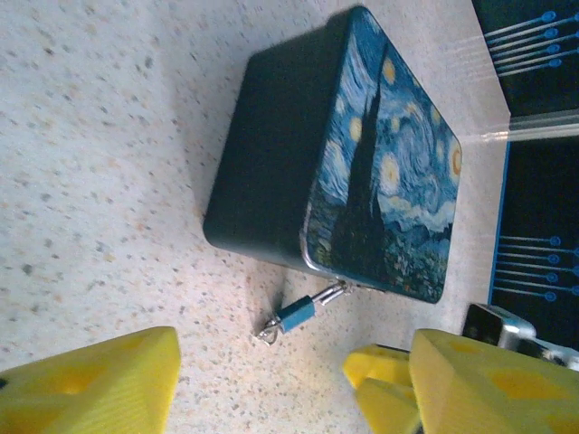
What's the range from the camera to point column 107, row 239?
1) 23.4 centimeters 2) 35.1 centimeters 3) 15.7 centimeters 4) 10.4 centimeters
3
Is point column 198, row 298 located more distant from the camera compared to point column 295, row 236?
1) No 2) Yes
2
In this picture, how far from the camera is point column 86, row 340?
1) 26.1 centimeters 2) 15.1 centimeters 3) 45.1 centimeters 4) 8.8 centimeters
2
Which is at less depth: point column 554, row 34 or point column 152, row 382?
1) point column 554, row 34 2) point column 152, row 382
2
depth of point column 275, row 68
1) 9.7 centimeters 2) 19.0 centimeters
2
Find the real distance, not the image one, between point column 86, row 340 and point column 152, row 382.
1) 6.1 centimeters 2) 9.5 centimeters 3) 2.5 centimeters 4) 3.9 centimeters
2
Straight-line distance, point column 107, row 239 to point column 198, row 298?
1) 2.9 centimeters 2) 5.9 centimeters
2
